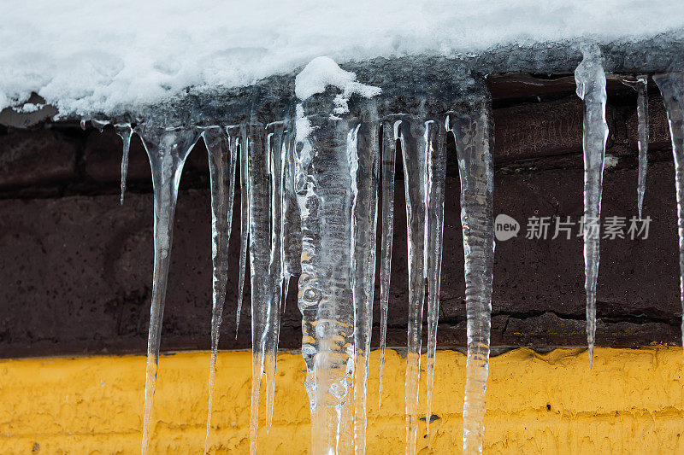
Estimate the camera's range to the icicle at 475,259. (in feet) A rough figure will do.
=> 4ft
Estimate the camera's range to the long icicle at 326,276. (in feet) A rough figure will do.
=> 4ft
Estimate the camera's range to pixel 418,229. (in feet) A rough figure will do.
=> 5ft
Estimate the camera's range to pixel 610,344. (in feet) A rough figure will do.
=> 5ft
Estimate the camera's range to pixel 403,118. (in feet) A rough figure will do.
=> 4ft
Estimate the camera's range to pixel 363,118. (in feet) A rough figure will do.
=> 4ft
